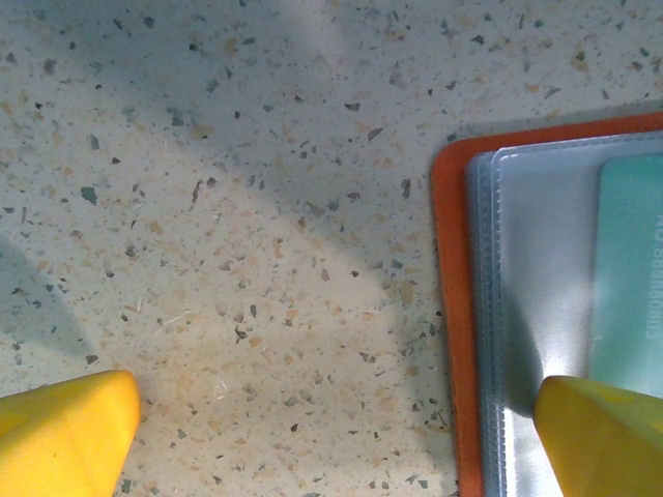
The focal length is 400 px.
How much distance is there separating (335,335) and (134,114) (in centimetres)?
6.9

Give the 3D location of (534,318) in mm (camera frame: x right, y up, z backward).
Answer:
(48, -17, -94)

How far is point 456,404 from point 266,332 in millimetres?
50

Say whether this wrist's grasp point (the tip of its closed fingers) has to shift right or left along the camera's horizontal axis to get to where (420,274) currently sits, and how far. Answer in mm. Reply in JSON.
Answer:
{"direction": "right", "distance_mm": 20}

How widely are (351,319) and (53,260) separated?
7.2cm

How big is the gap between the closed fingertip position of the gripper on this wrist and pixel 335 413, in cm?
1.1

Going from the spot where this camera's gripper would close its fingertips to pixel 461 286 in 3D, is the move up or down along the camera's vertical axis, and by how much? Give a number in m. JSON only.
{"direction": "up", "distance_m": 0.025}

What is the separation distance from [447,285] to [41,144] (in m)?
0.099

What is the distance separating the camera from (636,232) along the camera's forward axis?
3.53 inches

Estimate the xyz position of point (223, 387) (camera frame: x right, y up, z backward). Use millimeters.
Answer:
(-27, -35, -100)

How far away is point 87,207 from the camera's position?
0.093m

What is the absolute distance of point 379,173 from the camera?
0.092m

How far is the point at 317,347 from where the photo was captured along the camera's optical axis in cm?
9.8

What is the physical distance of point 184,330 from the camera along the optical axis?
0.319ft

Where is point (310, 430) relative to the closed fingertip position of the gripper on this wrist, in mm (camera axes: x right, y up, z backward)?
(-7, -12, -8)

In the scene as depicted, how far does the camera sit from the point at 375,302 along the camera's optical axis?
0.097 m

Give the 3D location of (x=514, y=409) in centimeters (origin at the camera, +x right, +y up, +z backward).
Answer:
(4.5, -4.0, -9.9)

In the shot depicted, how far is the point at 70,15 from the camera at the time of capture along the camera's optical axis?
87mm

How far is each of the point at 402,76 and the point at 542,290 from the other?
59mm

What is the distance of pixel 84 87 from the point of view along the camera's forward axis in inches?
3.51

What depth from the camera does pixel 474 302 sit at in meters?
0.096
